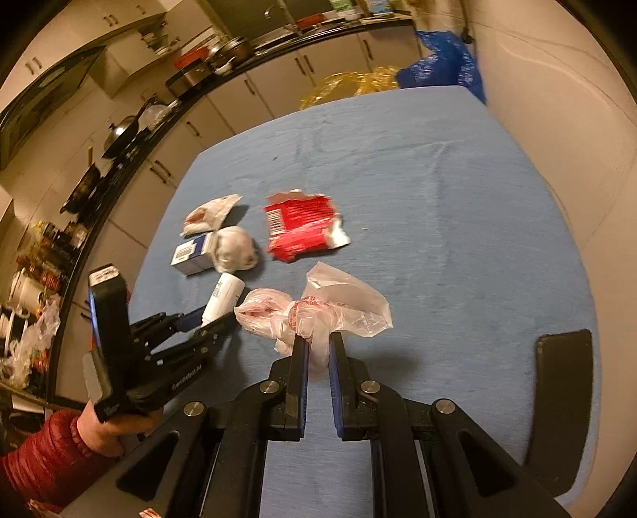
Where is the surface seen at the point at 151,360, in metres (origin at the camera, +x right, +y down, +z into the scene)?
(-0.140, 0.074, 0.168)

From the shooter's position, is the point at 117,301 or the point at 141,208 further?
the point at 141,208

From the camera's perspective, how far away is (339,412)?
72 mm

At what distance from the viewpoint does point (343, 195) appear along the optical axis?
0.977ft

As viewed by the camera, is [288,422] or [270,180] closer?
[288,422]

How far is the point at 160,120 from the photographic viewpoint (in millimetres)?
1206

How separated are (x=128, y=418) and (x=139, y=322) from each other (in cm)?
11.7

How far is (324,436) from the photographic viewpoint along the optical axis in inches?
7.05

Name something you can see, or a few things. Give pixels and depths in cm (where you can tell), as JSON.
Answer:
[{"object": "pale wall", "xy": [557, 100]}, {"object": "blue-covered table", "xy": [438, 179], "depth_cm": 25.6}, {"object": "dark countertop", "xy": [131, 148], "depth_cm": 101.4}]

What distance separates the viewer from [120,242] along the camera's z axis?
844 mm

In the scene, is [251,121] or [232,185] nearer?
[232,185]

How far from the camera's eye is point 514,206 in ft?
0.659

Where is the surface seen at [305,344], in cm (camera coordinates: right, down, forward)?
(-0.3, 3.3, 11.3)

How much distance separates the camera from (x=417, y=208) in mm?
249

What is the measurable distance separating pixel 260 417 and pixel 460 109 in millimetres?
497

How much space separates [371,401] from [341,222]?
230mm

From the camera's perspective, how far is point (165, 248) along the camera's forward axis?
41.1cm

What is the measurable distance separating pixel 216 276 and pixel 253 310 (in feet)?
0.615
